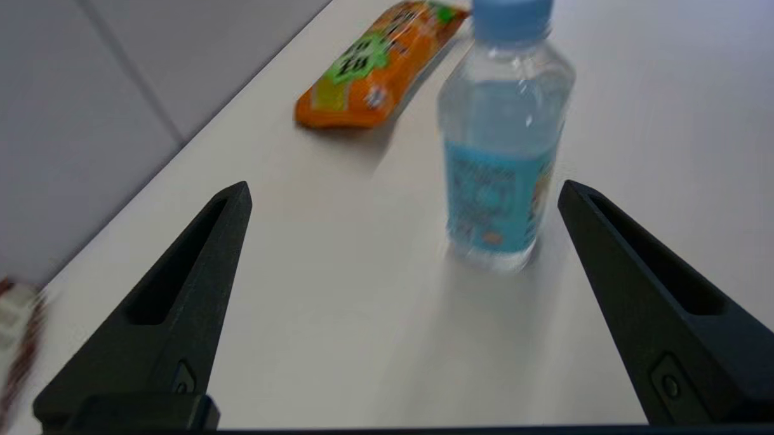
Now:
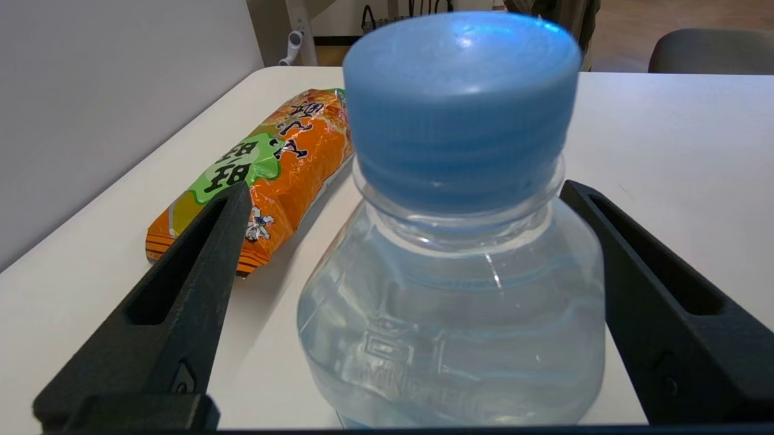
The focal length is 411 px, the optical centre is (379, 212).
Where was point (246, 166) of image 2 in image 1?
[365, 58]
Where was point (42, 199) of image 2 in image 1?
[217, 84]
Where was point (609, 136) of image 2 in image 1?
[653, 40]
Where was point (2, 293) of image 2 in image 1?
[204, 144]
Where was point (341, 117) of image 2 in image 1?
[430, 23]
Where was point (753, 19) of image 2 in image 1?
out of view
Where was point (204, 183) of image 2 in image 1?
[335, 71]
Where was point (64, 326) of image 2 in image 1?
[250, 163]
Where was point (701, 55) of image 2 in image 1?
out of view
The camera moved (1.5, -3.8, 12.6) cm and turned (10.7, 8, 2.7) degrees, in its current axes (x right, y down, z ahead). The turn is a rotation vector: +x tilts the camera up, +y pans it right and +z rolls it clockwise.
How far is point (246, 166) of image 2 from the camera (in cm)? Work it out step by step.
Same point in image 1: (365, 58)
Lens distortion: small
Without the rotation = (365, 58) rotated by (-10.7, -8, -2.7) degrees = (304, 141)
Shift in x = 304 - 246 = 58 px
Pixels from centre = 304 - 379 = -75 px
Depth = (focal length * move right - pixels from centre * move ahead) / shift = (411 * 1.5 - (-75) * 12.6) / 58 = (616.5 - (-945)) / 58 = 1561.5 / 58 = 26.9 cm
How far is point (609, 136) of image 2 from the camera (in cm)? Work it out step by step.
Same point in image 1: (653, 40)
Lens distortion: small
Without the rotation = (653, 40) rotated by (-10.7, -8, -2.7) degrees = (559, 124)
Shift in x = 559 - 609 = -50 px
Pixels from centre = 559 - 379 = 180 px
Depth = (focal length * move right - pixels from centre * move ahead) / shift = (411 * 1.5 - 180 * 12.6) / (-50) = (616.5 - 2268) / (-50) = -1651.5 / (-50) = 33.0 cm
